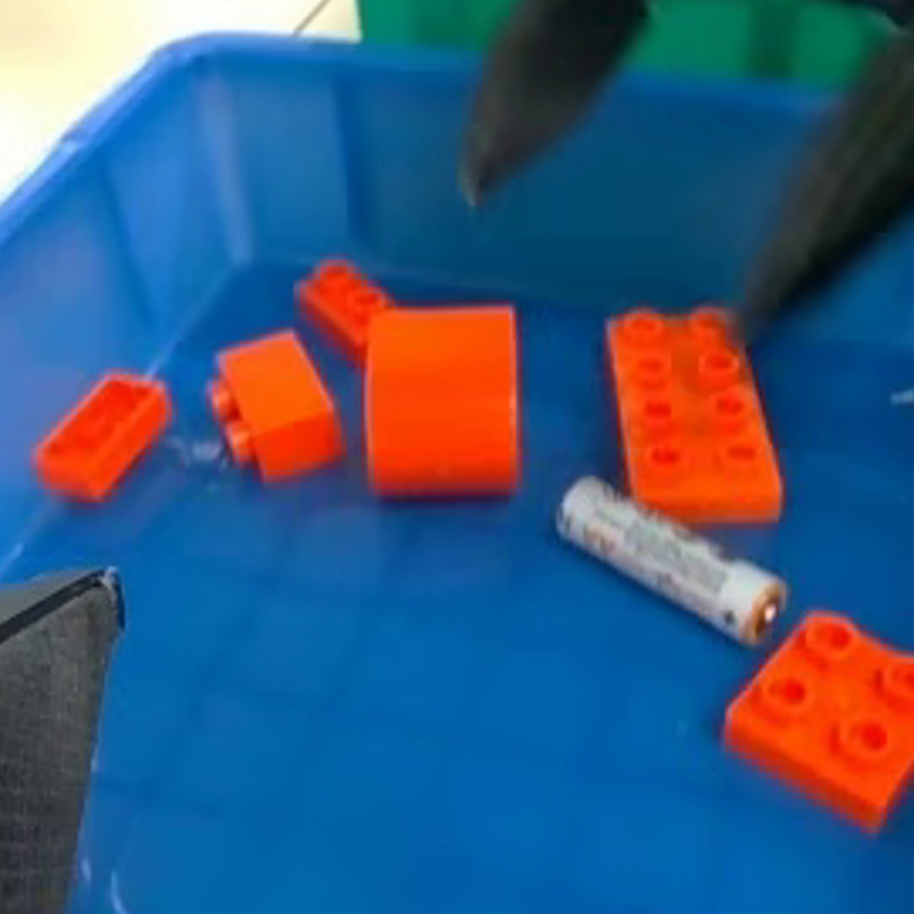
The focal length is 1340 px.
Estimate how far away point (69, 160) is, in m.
0.283
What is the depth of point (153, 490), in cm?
28.7
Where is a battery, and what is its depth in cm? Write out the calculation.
Location: (652, 551)
Edges: (563, 496), (777, 619)
Apparent size = sqrt((777 - 563)**2 + (619 - 496)**2) = 247 px
Real size ~ 4.8 cm
Distance = focal length * real size / apparent size = 1340 * 4.8 / 247 = 26.0 cm
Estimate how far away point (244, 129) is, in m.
0.329
